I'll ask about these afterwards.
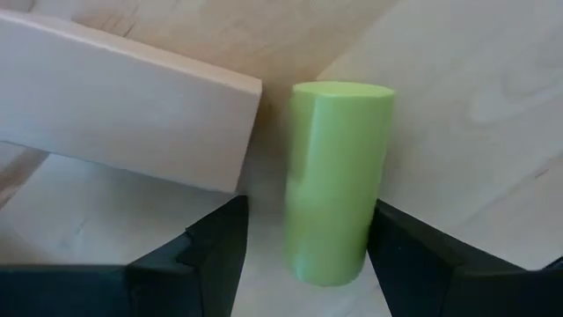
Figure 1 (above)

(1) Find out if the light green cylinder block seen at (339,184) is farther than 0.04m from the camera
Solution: yes
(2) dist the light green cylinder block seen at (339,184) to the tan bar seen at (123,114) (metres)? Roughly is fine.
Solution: 0.06m
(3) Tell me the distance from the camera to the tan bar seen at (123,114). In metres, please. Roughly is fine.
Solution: 0.07m
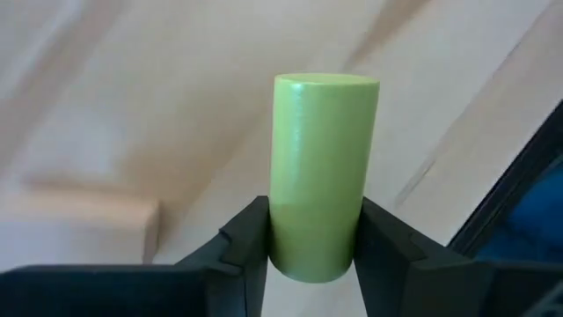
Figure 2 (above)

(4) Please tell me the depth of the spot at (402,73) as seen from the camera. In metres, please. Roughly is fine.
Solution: 0.15m
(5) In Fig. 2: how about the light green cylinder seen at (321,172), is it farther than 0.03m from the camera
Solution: yes
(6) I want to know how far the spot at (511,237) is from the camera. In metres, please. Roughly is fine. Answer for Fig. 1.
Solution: 0.13m
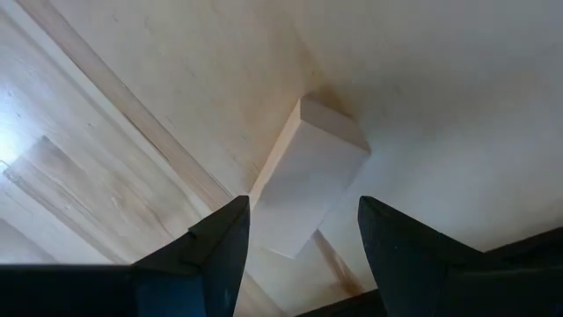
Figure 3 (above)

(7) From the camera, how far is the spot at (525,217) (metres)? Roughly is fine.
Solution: 0.15m
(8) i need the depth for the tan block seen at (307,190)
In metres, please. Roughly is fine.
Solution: 0.12m
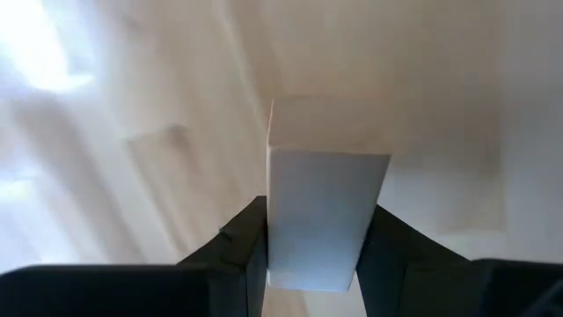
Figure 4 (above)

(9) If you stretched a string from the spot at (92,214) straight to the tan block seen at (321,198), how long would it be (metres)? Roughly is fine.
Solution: 0.20m
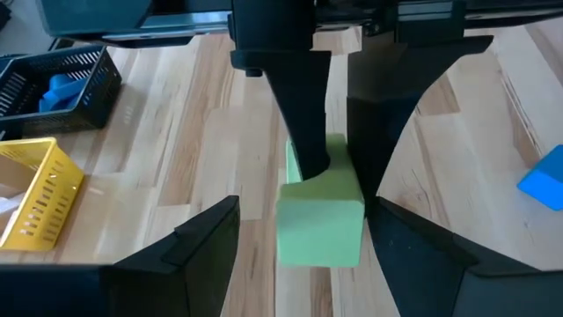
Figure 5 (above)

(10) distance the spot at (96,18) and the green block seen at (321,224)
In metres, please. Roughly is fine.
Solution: 0.09m
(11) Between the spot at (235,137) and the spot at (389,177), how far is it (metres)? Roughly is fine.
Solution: 0.16m
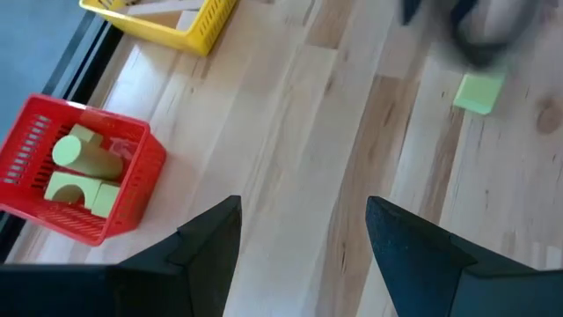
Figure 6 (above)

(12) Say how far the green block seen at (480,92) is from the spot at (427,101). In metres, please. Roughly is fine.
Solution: 0.04m
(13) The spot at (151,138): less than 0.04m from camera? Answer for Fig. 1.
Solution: no
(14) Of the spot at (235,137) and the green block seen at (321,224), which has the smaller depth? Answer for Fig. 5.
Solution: the green block seen at (321,224)
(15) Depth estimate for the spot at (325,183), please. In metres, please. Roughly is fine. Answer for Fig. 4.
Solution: 0.07m
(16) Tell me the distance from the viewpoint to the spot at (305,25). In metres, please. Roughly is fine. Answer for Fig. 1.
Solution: 0.09m
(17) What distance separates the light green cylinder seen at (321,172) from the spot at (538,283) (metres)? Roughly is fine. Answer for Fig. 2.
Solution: 0.05m
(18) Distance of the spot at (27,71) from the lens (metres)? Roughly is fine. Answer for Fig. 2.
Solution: 0.12m
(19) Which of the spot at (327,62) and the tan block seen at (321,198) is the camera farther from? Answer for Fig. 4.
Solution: the spot at (327,62)
